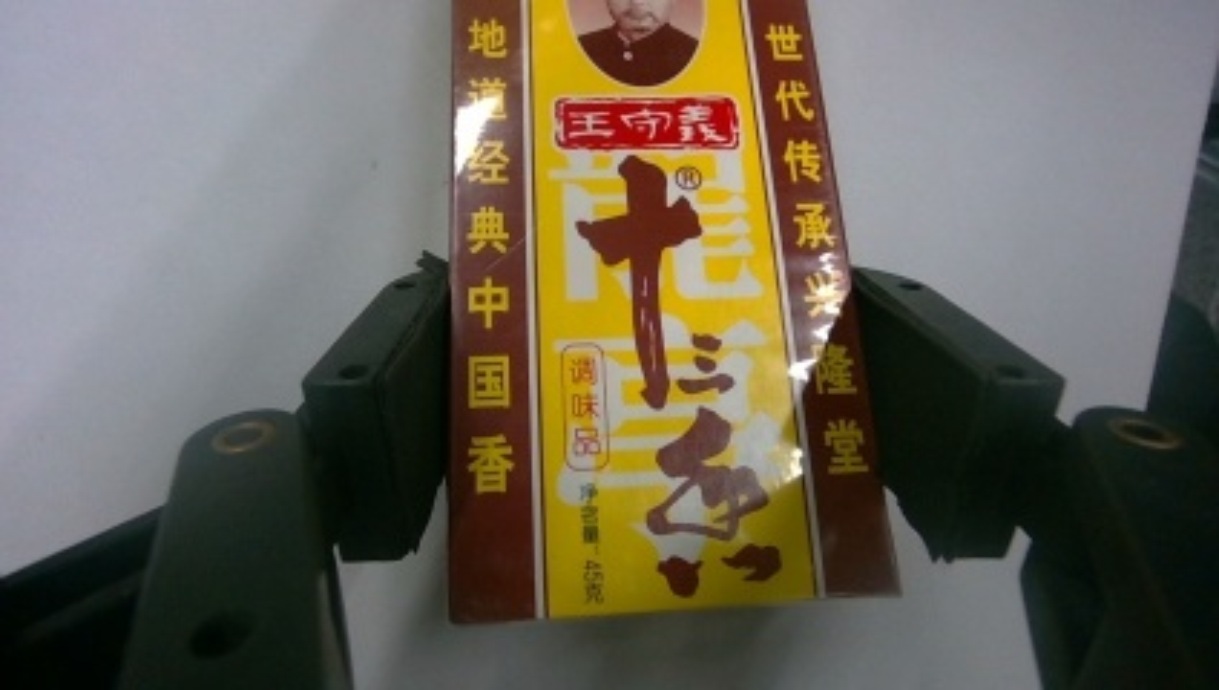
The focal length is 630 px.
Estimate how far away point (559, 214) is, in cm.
8.4
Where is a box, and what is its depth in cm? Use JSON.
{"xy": [665, 484], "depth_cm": 7.5}
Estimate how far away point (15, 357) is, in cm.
9.7
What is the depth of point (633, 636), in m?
0.10
